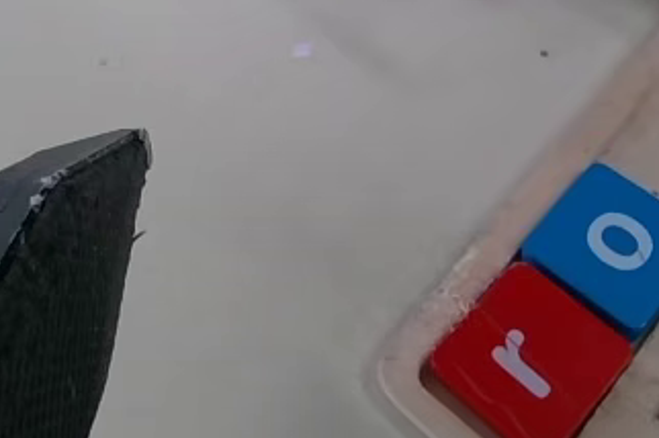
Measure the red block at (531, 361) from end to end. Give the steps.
Physical size ≈ 3.1 cm
Endpoints: (473, 309), (590, 414)
Size in pixels = sqrt((590 - 473)^2 + (414 - 309)^2) = 157 px
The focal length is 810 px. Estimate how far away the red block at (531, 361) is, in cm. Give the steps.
Depth = focal length * physical size / size in pixels = 810 * 3.1 / 157 = 16.0 cm
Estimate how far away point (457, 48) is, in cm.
23.0
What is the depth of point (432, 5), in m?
0.239
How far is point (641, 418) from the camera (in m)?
0.163
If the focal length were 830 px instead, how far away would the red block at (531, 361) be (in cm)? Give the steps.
Depth = focal length * physical size / size in pixels = 830 * 3.1 / 157 = 16.4 cm
